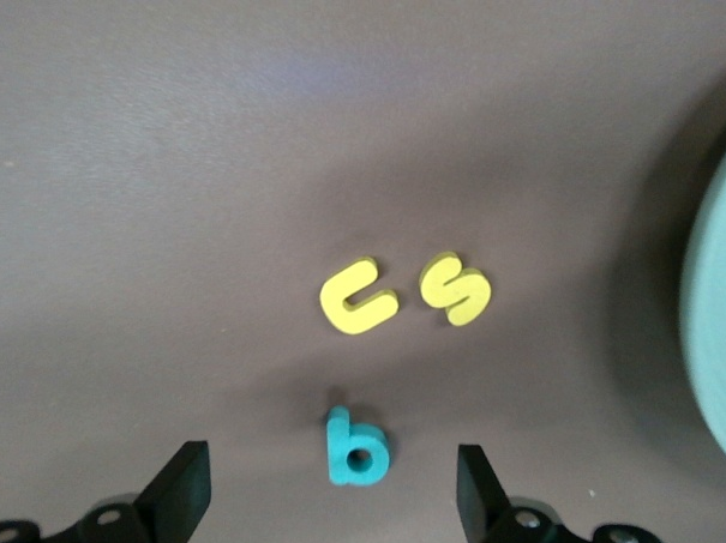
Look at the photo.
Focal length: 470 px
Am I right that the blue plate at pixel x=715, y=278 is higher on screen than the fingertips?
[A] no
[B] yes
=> [B] yes
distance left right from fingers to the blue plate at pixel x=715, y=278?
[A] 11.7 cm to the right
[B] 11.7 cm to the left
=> [A] 11.7 cm to the right
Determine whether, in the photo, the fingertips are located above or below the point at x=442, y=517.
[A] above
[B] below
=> [A] above
